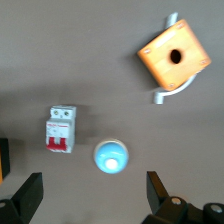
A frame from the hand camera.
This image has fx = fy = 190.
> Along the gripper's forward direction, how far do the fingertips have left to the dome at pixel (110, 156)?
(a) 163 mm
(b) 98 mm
(a) 163 mm
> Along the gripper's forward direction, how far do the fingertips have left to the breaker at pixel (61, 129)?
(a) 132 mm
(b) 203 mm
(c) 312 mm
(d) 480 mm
(a) 132 mm
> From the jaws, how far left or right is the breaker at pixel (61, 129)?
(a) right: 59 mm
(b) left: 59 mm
(b) left: 59 mm
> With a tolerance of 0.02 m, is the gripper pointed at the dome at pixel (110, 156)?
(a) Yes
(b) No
(b) No
